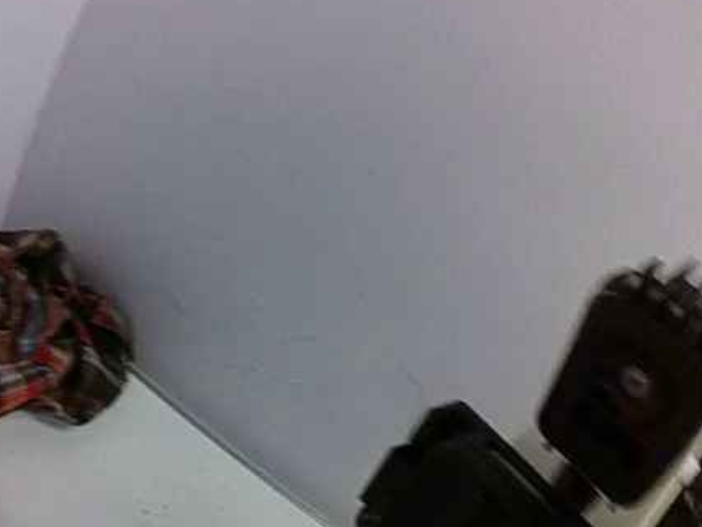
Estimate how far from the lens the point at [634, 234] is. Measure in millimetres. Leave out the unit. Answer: 504
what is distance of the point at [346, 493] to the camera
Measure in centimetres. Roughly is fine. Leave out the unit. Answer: 67
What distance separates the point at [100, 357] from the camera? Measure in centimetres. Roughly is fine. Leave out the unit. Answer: 60
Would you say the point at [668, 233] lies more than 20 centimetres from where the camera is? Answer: yes
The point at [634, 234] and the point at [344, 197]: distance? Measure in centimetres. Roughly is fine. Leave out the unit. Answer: 30
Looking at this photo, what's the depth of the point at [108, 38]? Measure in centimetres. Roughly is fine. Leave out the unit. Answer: 64
